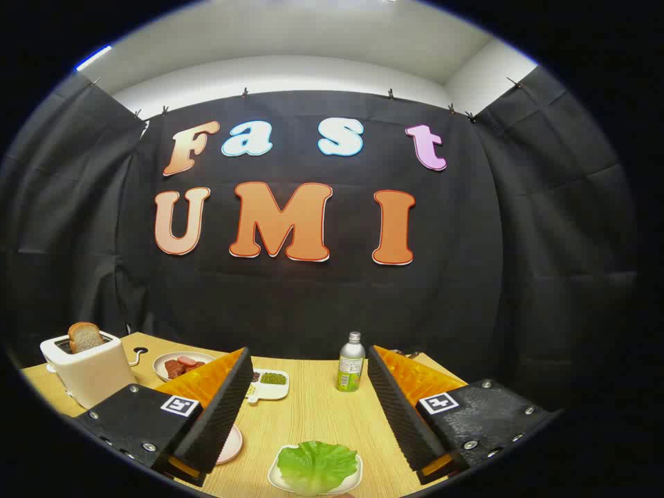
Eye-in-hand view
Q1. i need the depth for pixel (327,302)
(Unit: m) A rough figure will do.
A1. 0.79 m

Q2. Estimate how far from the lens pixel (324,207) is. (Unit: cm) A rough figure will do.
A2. 81 cm

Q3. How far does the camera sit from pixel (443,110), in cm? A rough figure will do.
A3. 91 cm

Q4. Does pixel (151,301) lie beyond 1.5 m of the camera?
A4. No

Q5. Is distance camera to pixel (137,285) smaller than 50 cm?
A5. No

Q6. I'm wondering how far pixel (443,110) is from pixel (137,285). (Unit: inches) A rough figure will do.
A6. 76 in

